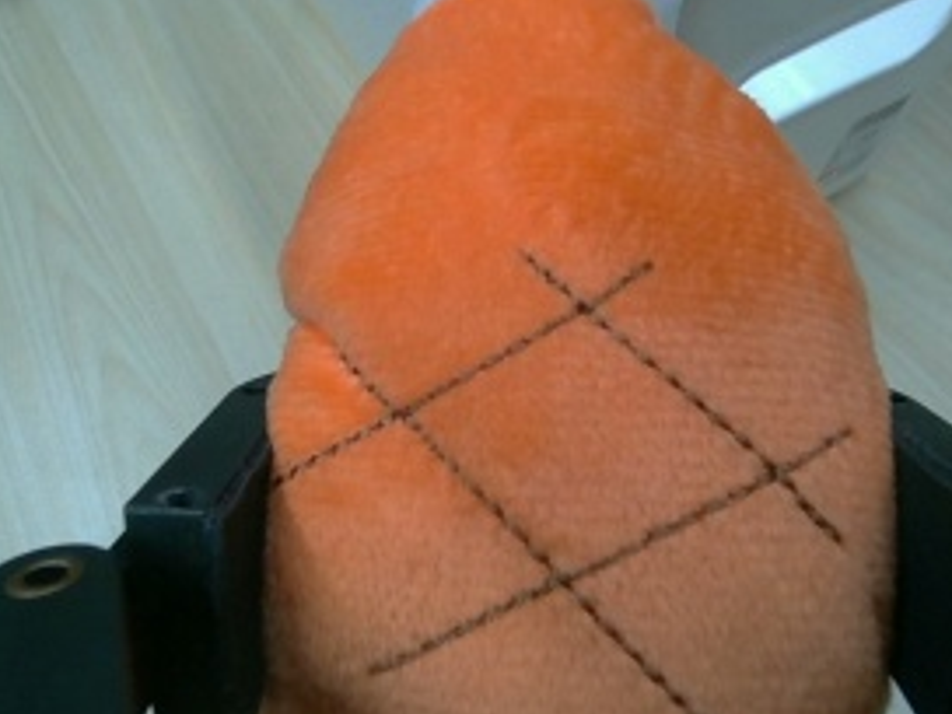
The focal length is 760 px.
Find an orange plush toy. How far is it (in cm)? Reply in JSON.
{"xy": [582, 558], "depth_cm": 6.7}
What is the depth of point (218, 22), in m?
0.355
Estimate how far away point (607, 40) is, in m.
0.082
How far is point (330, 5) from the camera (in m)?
0.351
